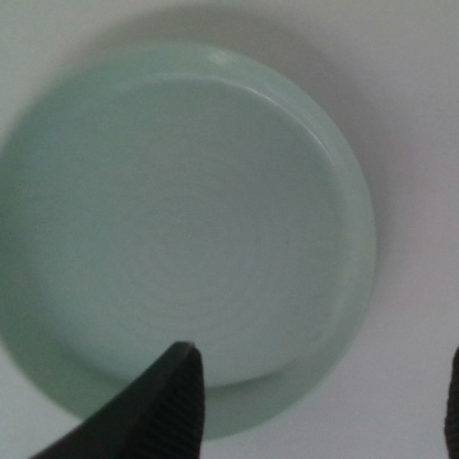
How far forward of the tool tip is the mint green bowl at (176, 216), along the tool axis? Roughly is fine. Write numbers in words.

Sixteen centimetres

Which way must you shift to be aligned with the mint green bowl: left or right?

Left

